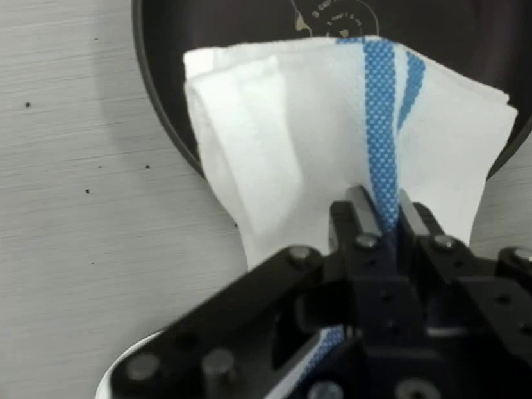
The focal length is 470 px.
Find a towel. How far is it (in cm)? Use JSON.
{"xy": [315, 136], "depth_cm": 16.4}
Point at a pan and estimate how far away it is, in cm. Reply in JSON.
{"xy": [422, 2], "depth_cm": 36.9}
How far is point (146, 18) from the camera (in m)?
0.317
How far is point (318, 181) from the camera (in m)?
0.167
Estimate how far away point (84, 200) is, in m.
0.405
